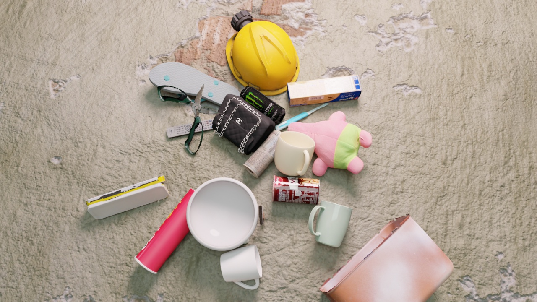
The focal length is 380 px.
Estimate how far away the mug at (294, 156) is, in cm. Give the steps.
Edges: (294, 131), (294, 176)
True span ≈ 11.7 cm
Span in pixels = 176 − 131 = 45 px
Depth = focal length × true span / span in pixels = 380 × 11.7 / 45 = 98.8 cm
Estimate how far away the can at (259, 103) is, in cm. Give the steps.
Edges: (243, 88), (283, 119)
True span ≈ 14.3 cm
Span in pixels = √((283 − 243)² + (119 − 88)²) = 51 px
Depth = focal length × true span / span in pixels = 380 × 14.3 / 51 = 106.5 cm
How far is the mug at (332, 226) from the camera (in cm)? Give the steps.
Edges: (334, 202), (322, 243)
True span ≈ 10.7 cm
Span in pixels = √((334 − 322)² + (243 − 202)²) = 43 px
Depth = focal length × true span / span in pixels = 380 × 10.7 / 43 = 94.6 cm
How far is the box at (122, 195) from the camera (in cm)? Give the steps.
Edges: (87, 211), (165, 186)
True span ≈ 21.8 cm
Span in pixels = √((165 − 87)² + (211 − 186)²) = 82 px
Depth = focal length × true span / span in pixels = 380 × 21.8 / 82 = 101.0 cm
